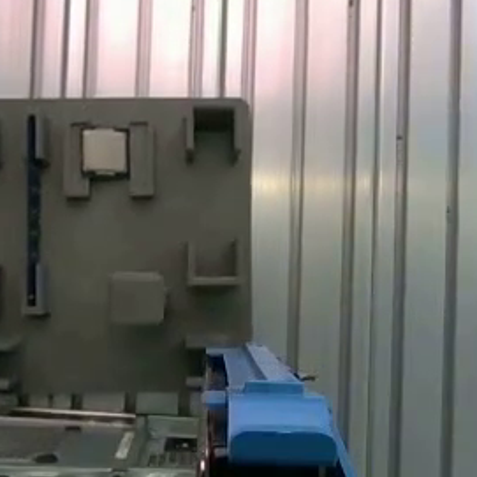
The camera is 20.7 inches above the table.
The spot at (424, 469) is 0.0 inches above the table.
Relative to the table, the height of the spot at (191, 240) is 0.6 inches.
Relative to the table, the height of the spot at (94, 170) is 0.7 inches.
